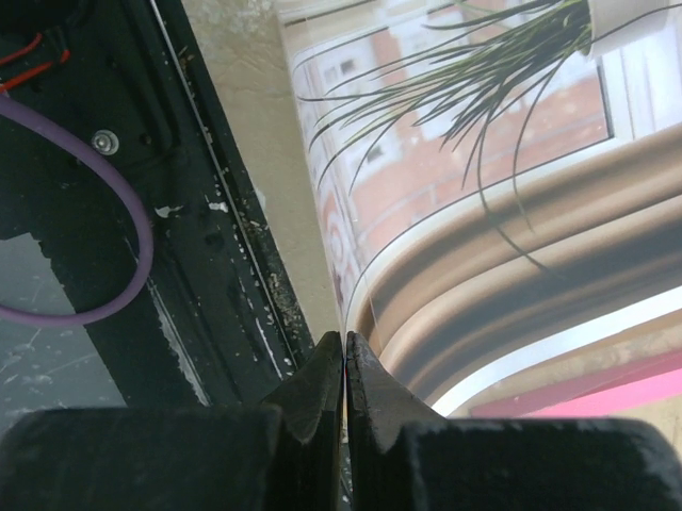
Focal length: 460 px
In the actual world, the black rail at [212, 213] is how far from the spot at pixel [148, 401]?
13.4 cm

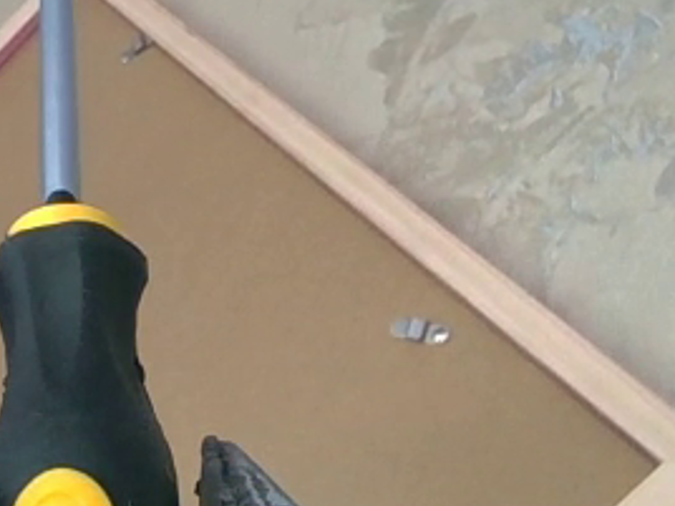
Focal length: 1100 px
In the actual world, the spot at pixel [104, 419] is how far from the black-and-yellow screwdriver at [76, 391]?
0.5 cm

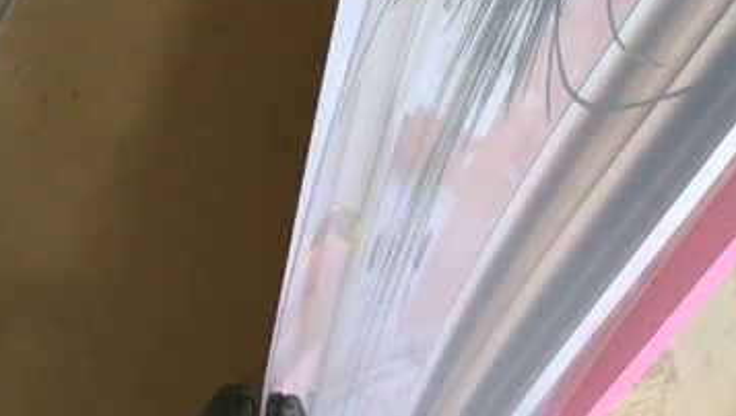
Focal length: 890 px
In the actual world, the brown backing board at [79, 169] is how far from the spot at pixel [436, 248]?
11.7 cm

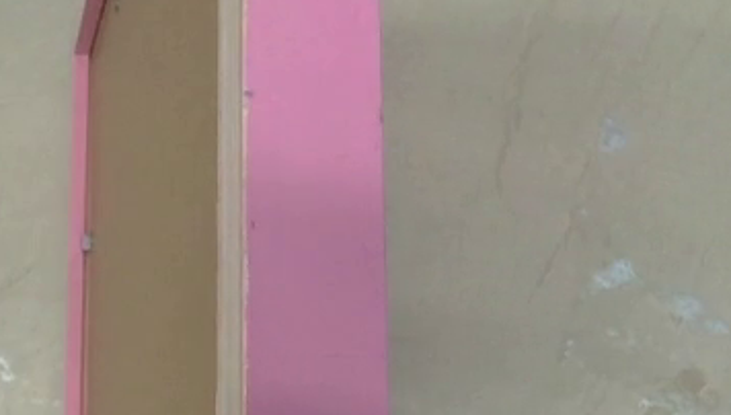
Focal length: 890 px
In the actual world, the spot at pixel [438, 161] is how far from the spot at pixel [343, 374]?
33.9 cm

